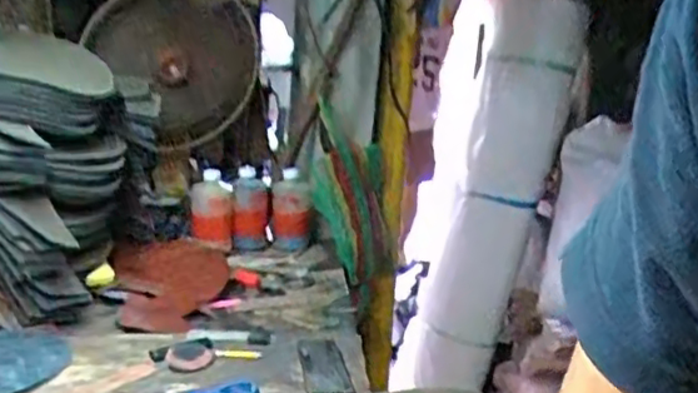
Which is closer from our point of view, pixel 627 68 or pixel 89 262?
pixel 89 262

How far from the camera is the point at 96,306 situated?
1.101m

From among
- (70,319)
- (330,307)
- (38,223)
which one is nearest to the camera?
(38,223)

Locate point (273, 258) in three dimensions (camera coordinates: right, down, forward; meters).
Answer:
(-0.141, 0.116, 1.380)

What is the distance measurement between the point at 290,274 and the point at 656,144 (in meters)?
1.078

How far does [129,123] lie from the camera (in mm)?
1159

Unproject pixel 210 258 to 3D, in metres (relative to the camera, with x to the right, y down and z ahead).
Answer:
(-0.235, 0.105, 1.256)

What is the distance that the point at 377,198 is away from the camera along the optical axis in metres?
1.544

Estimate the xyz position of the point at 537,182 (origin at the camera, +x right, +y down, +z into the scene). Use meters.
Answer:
(0.636, -0.049, 2.497)

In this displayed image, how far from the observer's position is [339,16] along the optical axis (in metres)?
1.461

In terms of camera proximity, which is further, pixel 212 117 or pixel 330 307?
pixel 212 117

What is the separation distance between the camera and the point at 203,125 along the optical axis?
1497 millimetres

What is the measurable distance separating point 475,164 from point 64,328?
5.255 feet

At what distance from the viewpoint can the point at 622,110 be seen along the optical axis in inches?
92.98

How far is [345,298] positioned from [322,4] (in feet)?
1.937

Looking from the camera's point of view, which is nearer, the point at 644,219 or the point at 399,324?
the point at 644,219

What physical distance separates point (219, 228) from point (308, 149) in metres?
0.232

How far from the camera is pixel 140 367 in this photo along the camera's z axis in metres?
0.917

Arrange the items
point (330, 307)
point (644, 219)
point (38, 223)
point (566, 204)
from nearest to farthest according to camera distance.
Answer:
point (644, 219) < point (38, 223) < point (330, 307) < point (566, 204)

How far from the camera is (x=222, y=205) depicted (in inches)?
54.90

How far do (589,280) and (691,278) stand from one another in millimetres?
60

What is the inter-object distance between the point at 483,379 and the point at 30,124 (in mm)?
1885

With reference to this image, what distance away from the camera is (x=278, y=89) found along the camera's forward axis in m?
1.966
